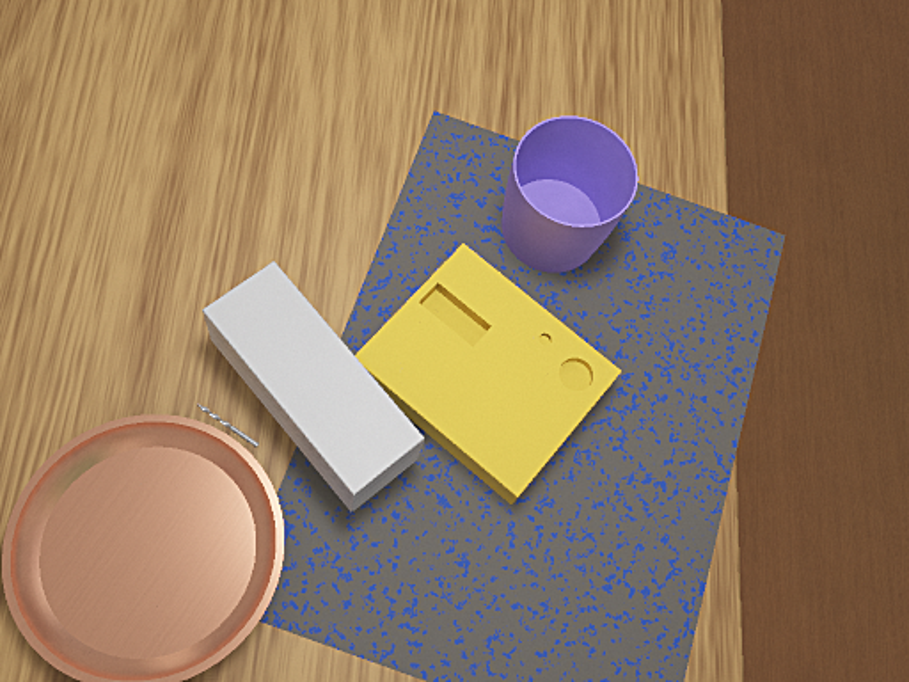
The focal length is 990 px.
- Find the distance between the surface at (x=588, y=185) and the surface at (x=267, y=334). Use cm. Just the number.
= 26
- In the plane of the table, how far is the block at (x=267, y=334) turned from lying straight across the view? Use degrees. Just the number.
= 49
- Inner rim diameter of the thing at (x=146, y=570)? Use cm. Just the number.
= 16
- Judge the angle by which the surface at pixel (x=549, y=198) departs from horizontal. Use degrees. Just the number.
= 0
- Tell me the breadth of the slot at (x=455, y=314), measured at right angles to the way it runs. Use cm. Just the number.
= 2
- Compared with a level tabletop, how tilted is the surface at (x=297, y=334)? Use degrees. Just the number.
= 0
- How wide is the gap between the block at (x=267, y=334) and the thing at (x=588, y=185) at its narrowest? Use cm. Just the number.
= 15
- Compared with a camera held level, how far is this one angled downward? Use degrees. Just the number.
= 68
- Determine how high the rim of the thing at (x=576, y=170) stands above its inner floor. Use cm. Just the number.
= 7
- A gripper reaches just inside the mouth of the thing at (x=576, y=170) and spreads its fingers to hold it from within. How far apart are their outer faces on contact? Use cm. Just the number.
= 8
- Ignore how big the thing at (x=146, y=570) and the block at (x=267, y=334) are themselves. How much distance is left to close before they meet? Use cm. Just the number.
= 3
